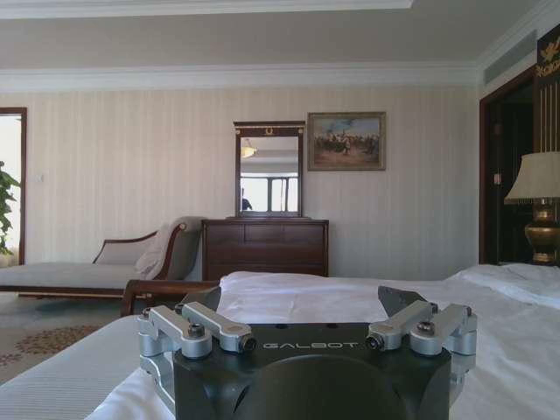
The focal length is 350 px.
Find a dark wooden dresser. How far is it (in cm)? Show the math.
Location: (273, 245)
Endpoints: (203, 249), (327, 249)
Apparent span = 327 - 203 = 124 px
Physical span ≈ 111.9 cm
Distance = focal length · physical span / apparent span = 350 · 111.9 / 124 = 315.8 cm
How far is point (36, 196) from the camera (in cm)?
368.8
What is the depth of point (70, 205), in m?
3.67
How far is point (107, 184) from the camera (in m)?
3.65
